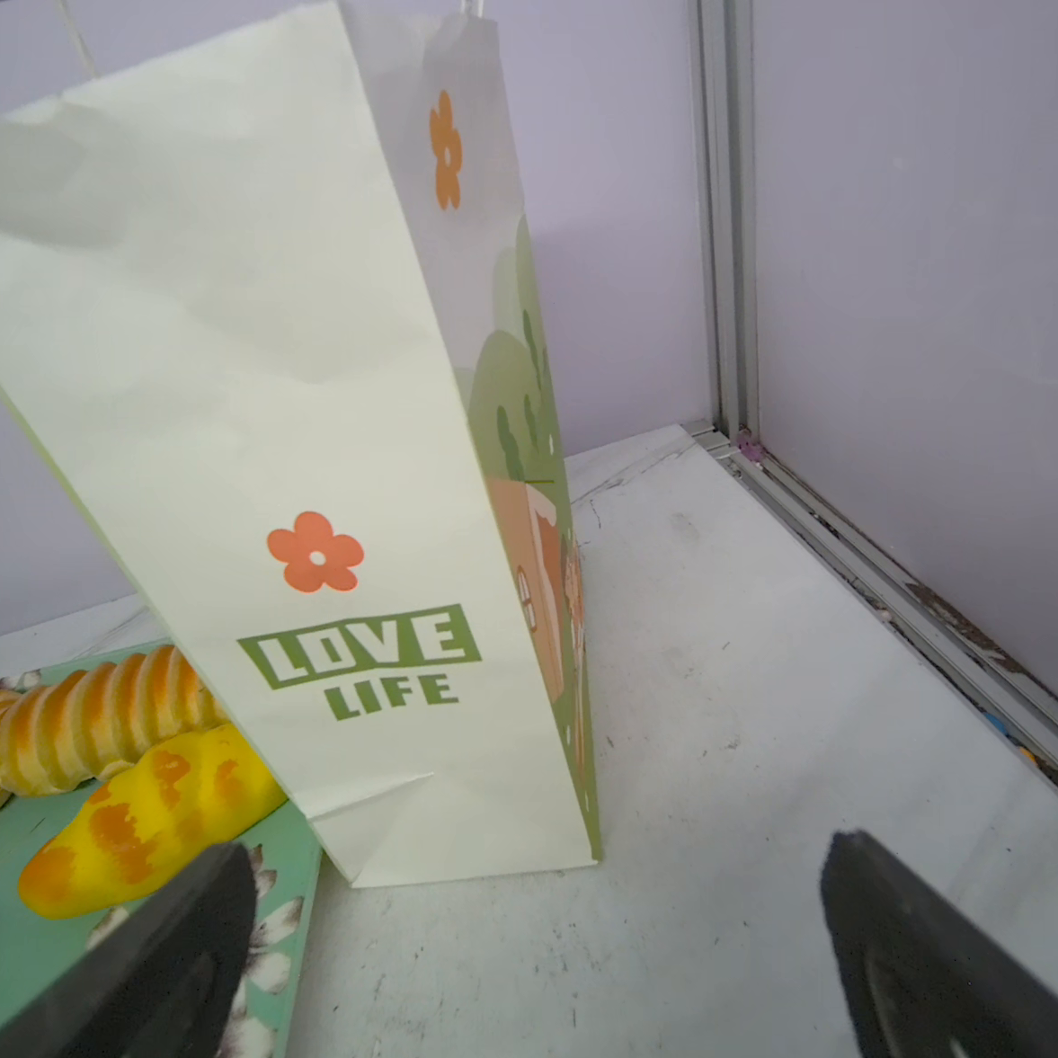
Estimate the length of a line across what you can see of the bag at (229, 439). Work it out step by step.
Physical size ~ 20.8 cm
Edge pixels: (168, 55), (285, 791)
Apparent size = sqrt((285 - 168)**2 + (791 - 55)**2) = 745 px
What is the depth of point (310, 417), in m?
0.15
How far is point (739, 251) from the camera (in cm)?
47.3
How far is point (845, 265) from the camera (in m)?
0.38
